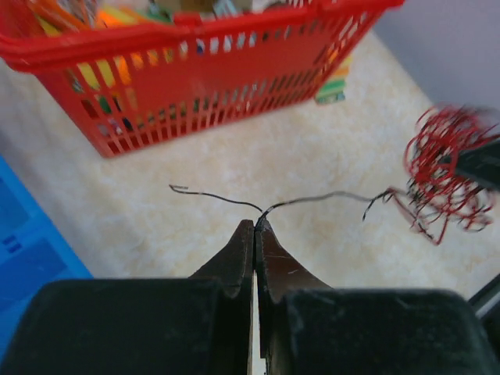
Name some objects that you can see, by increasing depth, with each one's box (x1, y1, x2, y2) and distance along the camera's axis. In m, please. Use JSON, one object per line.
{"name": "blue plastic bin", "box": [0, 157, 91, 361], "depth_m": 0.299}
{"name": "red plastic basket", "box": [0, 0, 404, 157], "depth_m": 0.322}
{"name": "green and yellow block", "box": [315, 56, 352, 105], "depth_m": 0.584}

